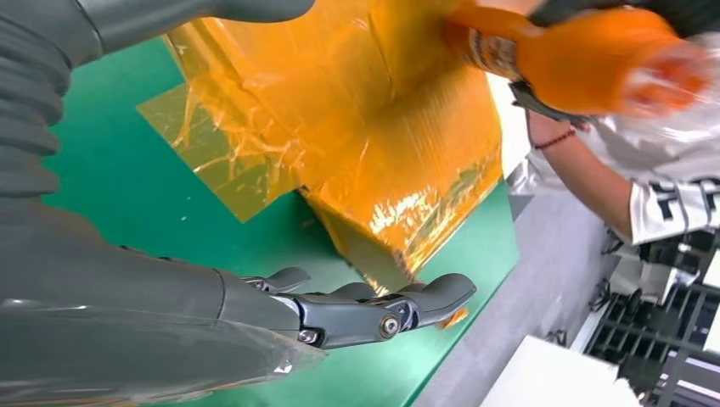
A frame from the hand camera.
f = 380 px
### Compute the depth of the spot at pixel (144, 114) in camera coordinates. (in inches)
8.8

